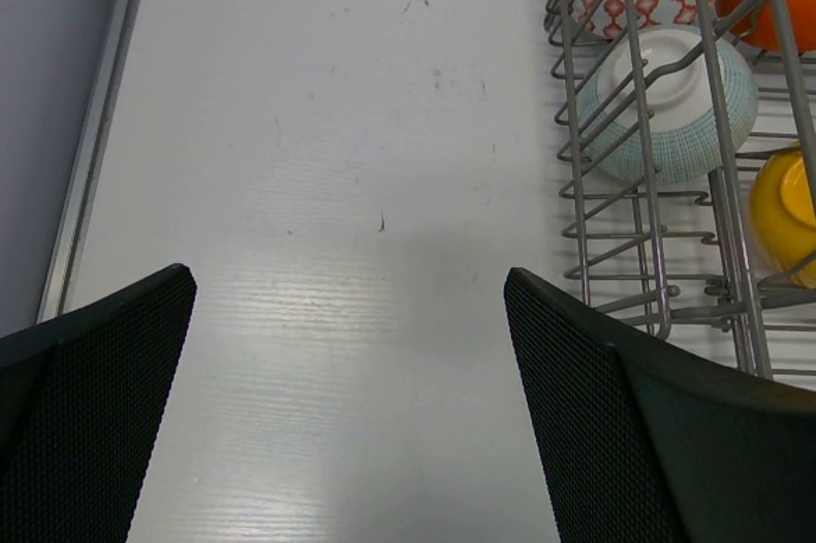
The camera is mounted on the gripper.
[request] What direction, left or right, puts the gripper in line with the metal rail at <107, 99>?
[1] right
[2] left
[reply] 2
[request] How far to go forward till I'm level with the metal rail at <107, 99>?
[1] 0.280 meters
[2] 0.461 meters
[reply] 1
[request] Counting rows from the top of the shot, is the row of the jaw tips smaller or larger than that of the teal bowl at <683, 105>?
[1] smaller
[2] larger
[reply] 2
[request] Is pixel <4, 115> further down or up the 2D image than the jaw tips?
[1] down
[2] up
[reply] 2
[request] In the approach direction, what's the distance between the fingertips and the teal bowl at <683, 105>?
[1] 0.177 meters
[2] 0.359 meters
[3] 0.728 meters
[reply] 1
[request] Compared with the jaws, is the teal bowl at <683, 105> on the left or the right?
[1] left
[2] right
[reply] 2
